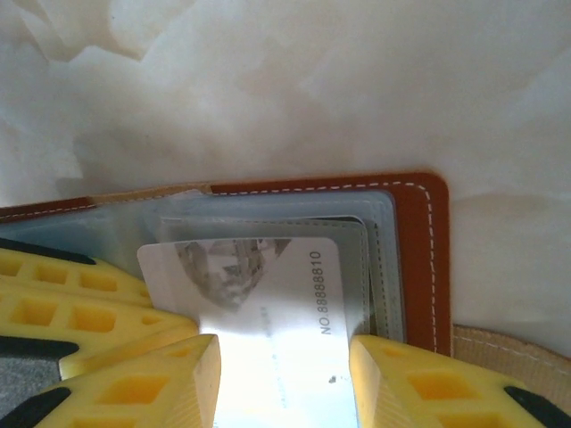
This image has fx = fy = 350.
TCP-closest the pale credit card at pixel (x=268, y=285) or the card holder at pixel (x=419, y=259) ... The pale credit card
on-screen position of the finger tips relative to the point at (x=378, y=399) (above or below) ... Above
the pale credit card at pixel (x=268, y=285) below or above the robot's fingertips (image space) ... Above
